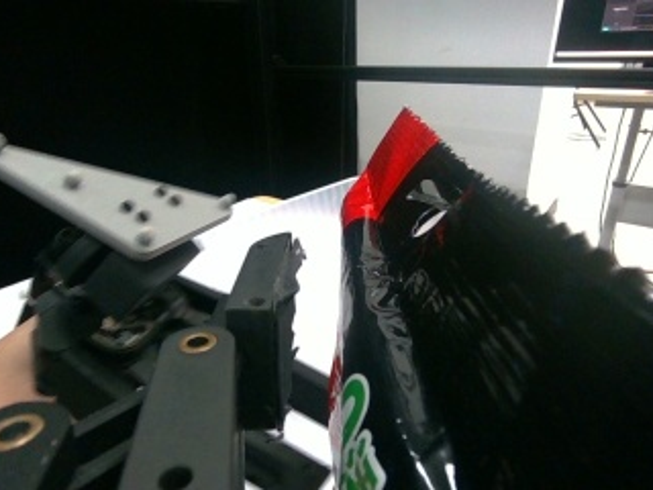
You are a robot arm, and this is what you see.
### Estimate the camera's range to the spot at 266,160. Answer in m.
1.60 m

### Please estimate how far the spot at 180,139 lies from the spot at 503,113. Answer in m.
1.17 m

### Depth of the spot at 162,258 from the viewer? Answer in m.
0.17 m

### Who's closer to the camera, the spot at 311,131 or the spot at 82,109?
The spot at 82,109

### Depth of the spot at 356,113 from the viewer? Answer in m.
1.80 m

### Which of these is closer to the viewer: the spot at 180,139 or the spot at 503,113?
The spot at 180,139

